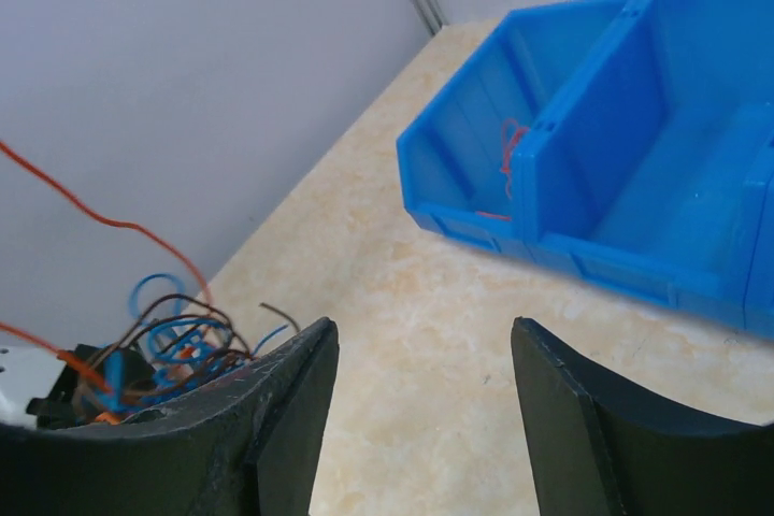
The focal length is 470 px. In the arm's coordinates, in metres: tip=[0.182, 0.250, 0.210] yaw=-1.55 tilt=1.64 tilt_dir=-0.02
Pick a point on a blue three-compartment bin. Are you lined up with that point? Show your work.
Blue three-compartment bin: pixel (648, 149)
Where the gripper would land if lowered straight down: (589, 507)
Gap right in the image ≈ 0.126 m
Gap up in the image ≈ 0.276 m
Image right, in the arm's axes = (cos(yaw), sin(yaw)) = (cos(-1.55), sin(-1.55)) = (0.021, -1.000)
Image up, in the arm's axes = (-sin(yaw), cos(yaw)) = (1.000, 0.021)
Move = gap right · image right + gap up · image up = 0.126 · (0.021, -1.000) + 0.276 · (1.000, 0.021) = (0.279, -0.120) m
Goal = tip + move = (0.182, 0.250) + (0.279, -0.120) = (0.461, 0.130) m
Distance to move = √(0.279² + (-0.120)²) = 0.304 m
Lined up (within 0.02 m)? 0.304 ≥ 0.02, so no
